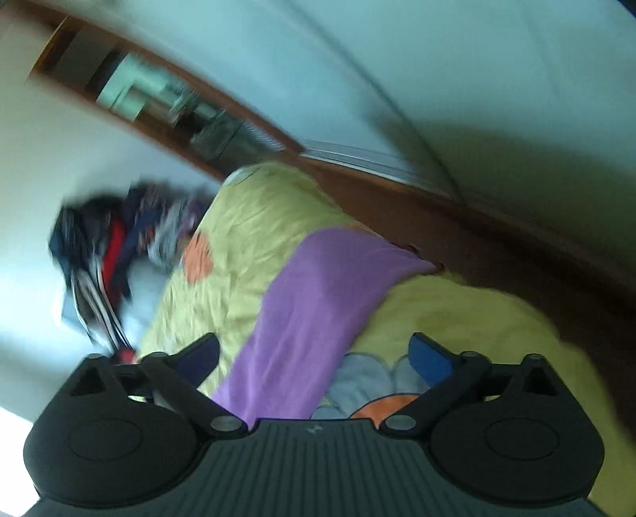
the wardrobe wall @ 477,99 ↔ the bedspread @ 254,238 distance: 31 centimeters
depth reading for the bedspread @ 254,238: 32 centimeters
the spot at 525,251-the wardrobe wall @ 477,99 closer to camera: the wardrobe wall @ 477,99
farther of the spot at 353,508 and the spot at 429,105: the spot at 429,105
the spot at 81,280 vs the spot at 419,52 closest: the spot at 419,52
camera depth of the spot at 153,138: 184 centimeters
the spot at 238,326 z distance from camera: 28 centimeters
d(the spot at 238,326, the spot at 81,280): 193 centimeters
